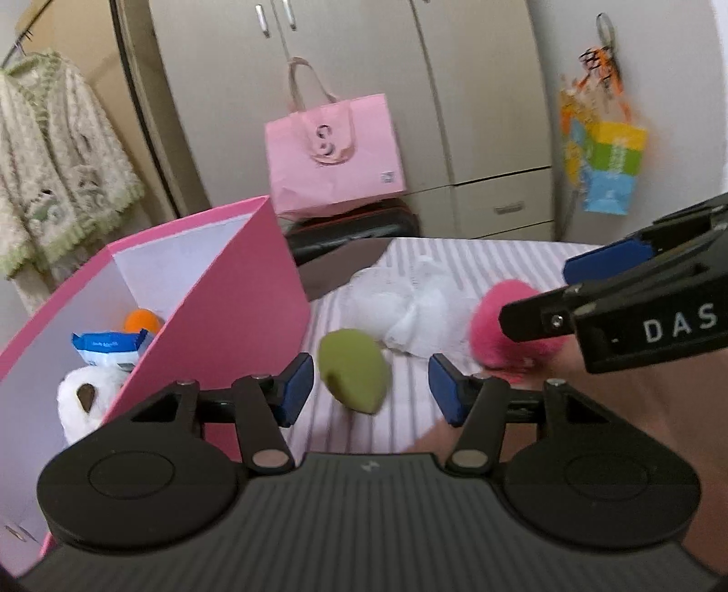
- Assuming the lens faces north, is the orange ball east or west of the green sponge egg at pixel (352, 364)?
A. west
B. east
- A
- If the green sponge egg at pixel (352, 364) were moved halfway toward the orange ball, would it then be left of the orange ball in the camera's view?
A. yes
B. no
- B
